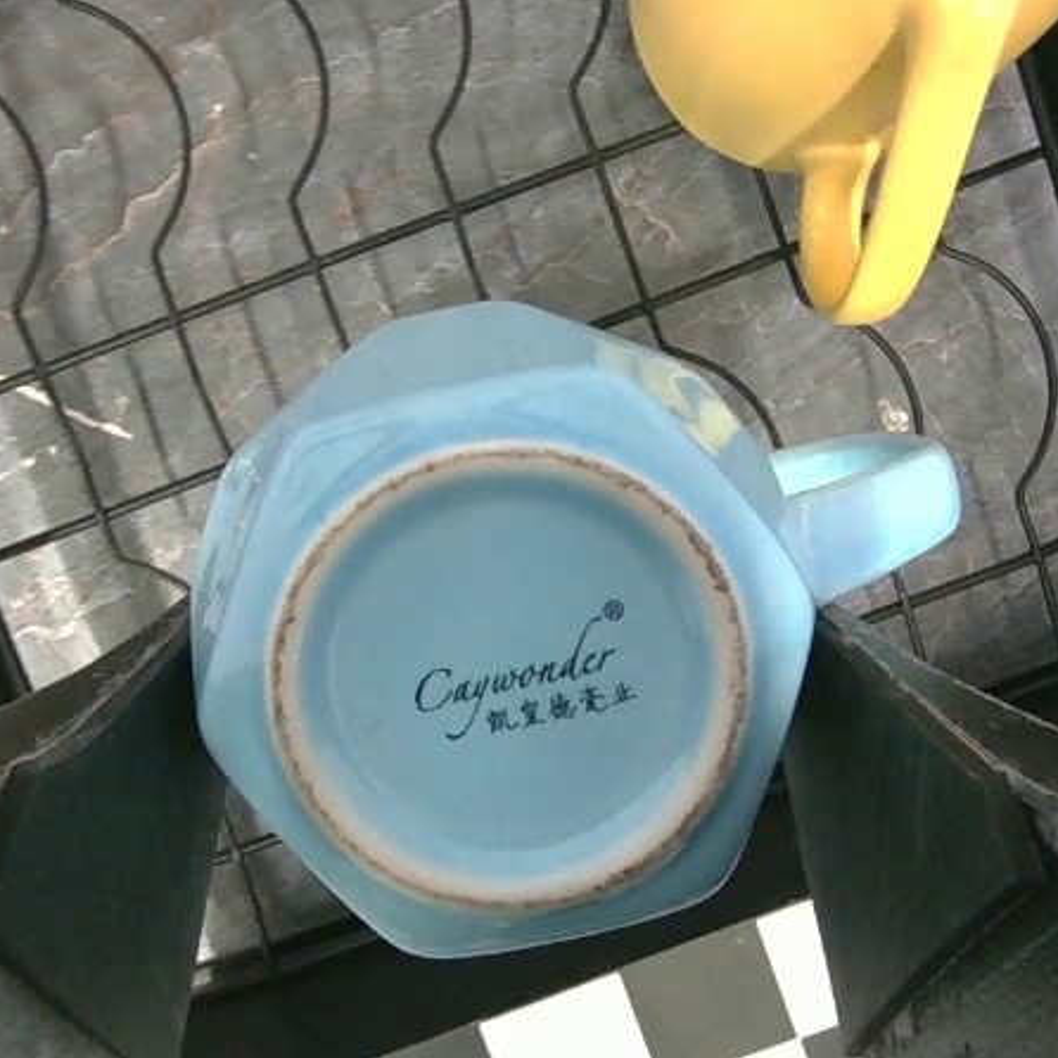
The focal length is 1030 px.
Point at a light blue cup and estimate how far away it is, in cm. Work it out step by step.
Location: (518, 568)
Endpoints: (334, 890), (677, 364)
Apparent size = √((677 − 334)² + (890 − 364)²) = 628 px
Actual size ≈ 6.6 cm
Depth = focal length × actual size / apparent size = 1030 × 6.6 / 628 = 10.8 cm
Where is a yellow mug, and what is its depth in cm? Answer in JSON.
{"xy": [833, 34], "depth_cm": 16.8}
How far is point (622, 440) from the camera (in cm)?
9.9
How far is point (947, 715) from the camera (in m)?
0.094
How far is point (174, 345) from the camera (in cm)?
26.5
